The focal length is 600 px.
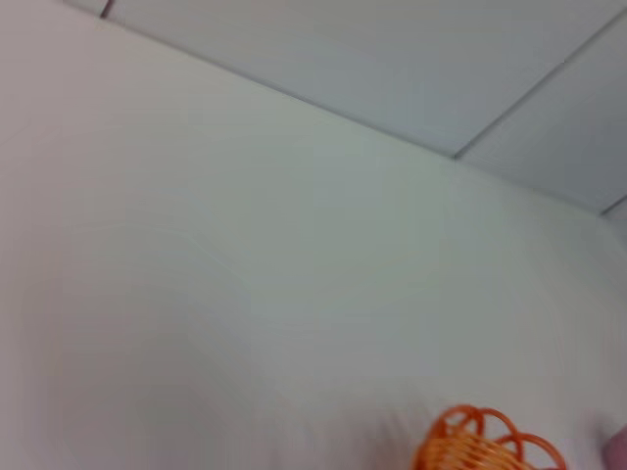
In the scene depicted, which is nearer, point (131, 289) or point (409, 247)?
point (131, 289)

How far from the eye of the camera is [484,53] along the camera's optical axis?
47.6cm

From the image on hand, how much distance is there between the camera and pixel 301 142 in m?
0.416

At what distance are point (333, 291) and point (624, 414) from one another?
28.7 cm

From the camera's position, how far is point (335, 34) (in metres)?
0.416

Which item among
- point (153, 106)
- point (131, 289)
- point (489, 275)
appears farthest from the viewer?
point (489, 275)

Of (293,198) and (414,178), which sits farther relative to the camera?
(414,178)

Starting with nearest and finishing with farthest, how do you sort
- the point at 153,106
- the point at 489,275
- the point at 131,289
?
the point at 131,289 < the point at 153,106 < the point at 489,275

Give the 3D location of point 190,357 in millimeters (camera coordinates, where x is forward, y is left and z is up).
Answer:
(244, 47, -49)

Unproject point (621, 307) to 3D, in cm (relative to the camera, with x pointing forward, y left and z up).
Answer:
(62.3, -32.5, -7.3)

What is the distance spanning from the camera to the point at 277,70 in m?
0.426

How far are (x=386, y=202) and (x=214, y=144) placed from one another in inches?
5.85

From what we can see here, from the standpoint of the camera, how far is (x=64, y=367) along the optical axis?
20.9cm

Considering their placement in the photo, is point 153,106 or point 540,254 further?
point 540,254

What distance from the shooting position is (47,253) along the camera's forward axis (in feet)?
0.764

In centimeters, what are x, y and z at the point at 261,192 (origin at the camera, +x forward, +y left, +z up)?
(34.9, 2.7, 2.7)

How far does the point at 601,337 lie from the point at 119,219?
0.448 meters

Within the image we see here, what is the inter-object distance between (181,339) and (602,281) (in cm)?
53.4

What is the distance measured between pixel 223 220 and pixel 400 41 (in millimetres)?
217

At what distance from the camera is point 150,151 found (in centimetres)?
30.8

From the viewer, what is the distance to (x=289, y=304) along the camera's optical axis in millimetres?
302

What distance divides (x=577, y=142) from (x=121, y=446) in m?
0.577

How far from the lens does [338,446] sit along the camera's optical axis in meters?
0.264
